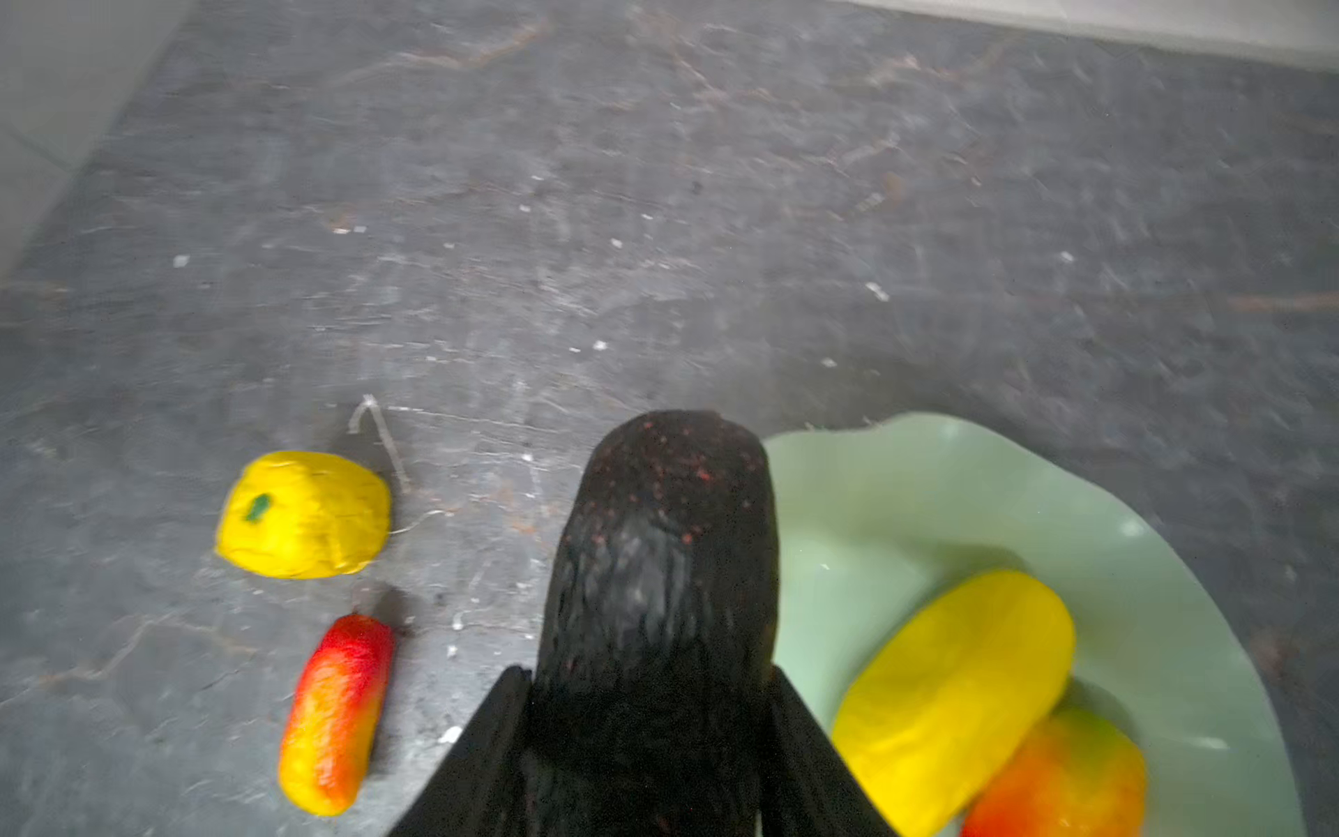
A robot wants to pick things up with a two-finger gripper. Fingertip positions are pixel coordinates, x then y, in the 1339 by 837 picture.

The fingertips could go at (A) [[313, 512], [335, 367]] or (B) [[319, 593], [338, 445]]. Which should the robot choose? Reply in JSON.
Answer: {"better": "B", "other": "finger_hits_object"}

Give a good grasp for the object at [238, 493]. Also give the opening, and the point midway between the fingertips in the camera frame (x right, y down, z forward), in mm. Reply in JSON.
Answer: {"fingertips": [[300, 598], [338, 437]], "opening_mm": 80, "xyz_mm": [-176, 51, 254]}

